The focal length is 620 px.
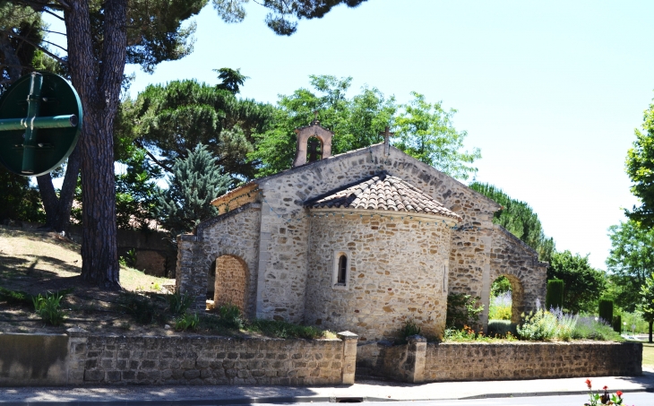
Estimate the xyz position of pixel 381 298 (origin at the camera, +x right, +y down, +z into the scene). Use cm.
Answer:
(156, 274, 1784)

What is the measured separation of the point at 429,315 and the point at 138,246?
1859 cm

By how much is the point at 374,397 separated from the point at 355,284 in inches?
174

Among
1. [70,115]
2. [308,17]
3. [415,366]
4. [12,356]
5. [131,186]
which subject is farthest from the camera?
[131,186]

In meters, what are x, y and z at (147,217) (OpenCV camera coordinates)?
(-9.37, 0.75, 32.28)

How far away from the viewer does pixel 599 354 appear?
20516 mm

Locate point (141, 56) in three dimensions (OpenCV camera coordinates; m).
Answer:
(-7.63, -6.02, 25.50)

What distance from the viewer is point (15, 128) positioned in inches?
134

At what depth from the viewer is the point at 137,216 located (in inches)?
1277

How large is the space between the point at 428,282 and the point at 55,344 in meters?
10.5

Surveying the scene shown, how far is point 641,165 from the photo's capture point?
76.0 feet

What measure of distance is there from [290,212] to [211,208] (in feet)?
35.2

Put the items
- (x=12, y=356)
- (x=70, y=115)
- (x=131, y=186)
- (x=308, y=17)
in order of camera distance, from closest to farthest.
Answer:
(x=70, y=115) < (x=12, y=356) < (x=308, y=17) < (x=131, y=186)

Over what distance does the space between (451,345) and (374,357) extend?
218cm

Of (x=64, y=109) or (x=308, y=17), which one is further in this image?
(x=308, y=17)

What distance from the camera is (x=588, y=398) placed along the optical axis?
16.3m

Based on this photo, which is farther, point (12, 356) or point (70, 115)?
point (12, 356)

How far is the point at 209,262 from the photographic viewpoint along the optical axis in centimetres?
1848

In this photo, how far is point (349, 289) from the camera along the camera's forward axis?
59.1ft

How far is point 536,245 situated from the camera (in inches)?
1721

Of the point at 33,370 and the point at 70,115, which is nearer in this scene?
the point at 70,115

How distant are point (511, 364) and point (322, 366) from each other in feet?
21.9

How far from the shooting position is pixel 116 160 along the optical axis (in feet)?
110
